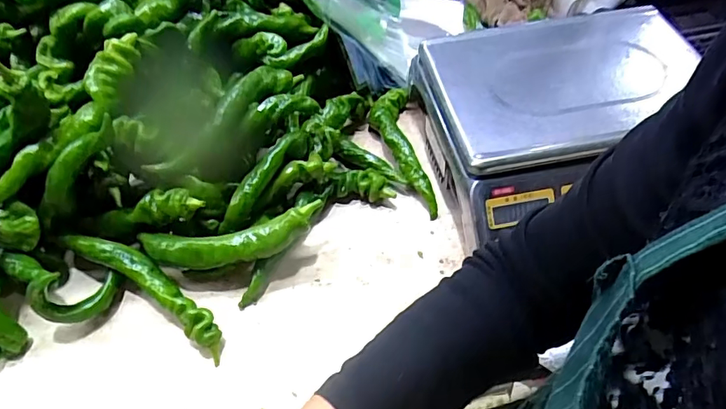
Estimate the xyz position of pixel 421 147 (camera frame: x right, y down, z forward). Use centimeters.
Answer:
(8.2, -7.9, 70.8)

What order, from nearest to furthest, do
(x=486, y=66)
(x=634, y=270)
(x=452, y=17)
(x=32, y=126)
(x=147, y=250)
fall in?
(x=634, y=270) < (x=32, y=126) < (x=147, y=250) < (x=486, y=66) < (x=452, y=17)

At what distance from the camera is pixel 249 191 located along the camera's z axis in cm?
55.6

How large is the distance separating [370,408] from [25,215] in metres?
0.430

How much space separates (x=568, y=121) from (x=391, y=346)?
366mm

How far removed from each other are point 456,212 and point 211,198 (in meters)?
0.289

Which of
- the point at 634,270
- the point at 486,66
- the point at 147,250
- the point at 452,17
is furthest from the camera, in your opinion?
the point at 452,17

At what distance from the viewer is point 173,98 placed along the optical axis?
22.32 inches

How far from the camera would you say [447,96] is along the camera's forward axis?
0.572 metres

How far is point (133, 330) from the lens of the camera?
0.532 meters

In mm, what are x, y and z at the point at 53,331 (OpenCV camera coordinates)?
(-331, 137, 528)

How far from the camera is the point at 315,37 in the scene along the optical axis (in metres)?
0.676

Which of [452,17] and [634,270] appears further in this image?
[452,17]

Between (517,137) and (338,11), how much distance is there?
42.5 cm

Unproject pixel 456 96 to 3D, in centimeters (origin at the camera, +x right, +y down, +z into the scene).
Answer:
(10.6, -12.1, 57.2)

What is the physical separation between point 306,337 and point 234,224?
5.97 inches

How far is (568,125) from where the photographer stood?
0.545 meters

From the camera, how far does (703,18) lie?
2.994 ft

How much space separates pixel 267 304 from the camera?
55.1 centimetres

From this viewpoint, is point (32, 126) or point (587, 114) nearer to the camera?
point (32, 126)

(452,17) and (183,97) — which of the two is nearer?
(183,97)

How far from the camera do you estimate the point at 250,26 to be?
63.9 cm

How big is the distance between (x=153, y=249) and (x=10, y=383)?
19.2 centimetres
